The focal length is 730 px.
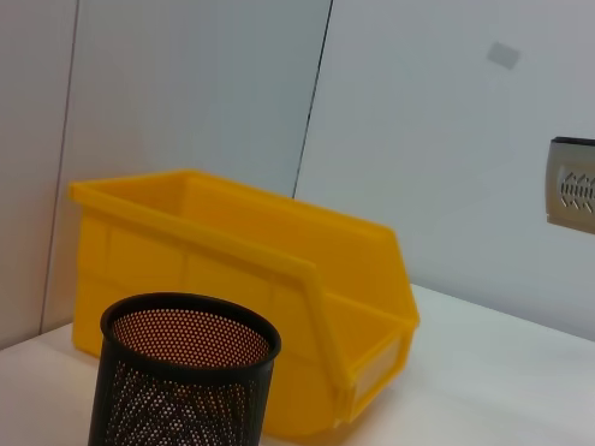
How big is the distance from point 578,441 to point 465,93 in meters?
0.382

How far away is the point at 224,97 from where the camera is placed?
0.666 meters

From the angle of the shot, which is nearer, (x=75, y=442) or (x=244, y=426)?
(x=244, y=426)

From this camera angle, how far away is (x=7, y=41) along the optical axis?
43.2 cm

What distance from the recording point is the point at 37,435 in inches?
16.19

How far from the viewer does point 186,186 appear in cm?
58.9

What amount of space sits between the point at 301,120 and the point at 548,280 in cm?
31.9

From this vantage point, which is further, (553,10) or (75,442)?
(553,10)

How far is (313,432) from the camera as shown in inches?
17.03

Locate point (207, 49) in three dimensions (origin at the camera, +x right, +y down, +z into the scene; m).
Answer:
(-0.076, -0.147, 0.620)

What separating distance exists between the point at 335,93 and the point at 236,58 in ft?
0.633

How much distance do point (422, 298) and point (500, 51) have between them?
0.269m

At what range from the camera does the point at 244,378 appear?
0.308 metres

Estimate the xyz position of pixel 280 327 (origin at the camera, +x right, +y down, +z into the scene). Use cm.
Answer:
(-1.0, 6.1, 42.5)

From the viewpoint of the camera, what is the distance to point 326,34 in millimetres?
824

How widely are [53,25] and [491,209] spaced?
1.643ft

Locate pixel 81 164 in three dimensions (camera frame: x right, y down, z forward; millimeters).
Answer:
(-153, -42, 517)

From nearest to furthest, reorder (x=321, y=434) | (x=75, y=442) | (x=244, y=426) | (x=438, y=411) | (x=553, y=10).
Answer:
1. (x=244, y=426)
2. (x=75, y=442)
3. (x=321, y=434)
4. (x=438, y=411)
5. (x=553, y=10)

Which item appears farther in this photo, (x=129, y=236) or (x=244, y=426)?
(x=129, y=236)

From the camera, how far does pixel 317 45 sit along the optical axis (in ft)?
2.685

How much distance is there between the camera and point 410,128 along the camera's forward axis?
0.807 metres

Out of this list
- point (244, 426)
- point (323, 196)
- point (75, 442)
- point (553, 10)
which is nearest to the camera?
point (244, 426)

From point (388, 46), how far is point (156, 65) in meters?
0.322
